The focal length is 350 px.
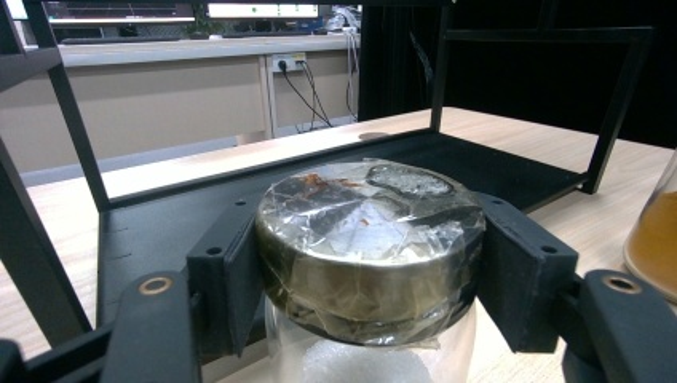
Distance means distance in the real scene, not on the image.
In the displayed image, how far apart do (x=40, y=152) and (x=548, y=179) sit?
5.022 feet

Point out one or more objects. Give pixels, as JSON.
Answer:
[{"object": "foil-wrapped silver lid", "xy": [368, 232]}]

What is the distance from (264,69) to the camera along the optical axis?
1.518 m

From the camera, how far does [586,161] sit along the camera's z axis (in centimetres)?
47.9

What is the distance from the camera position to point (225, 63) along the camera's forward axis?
142.6cm

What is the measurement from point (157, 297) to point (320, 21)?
2.198 meters

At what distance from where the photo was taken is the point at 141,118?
134.0 cm

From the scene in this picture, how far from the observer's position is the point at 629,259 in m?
0.250

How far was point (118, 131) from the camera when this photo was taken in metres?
1.314

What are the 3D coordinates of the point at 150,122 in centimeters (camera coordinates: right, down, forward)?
(-73.7, -27.7, 136.1)

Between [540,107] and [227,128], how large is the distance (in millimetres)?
1221

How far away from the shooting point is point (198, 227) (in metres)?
0.310

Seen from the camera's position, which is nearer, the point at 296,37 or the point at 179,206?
the point at 179,206

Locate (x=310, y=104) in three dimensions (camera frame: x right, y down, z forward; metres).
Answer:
(-0.135, -0.439, 1.732)

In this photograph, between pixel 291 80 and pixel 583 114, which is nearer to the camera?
pixel 583 114

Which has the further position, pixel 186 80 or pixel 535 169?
pixel 186 80

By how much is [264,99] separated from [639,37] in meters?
1.424

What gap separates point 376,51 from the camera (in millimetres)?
1498
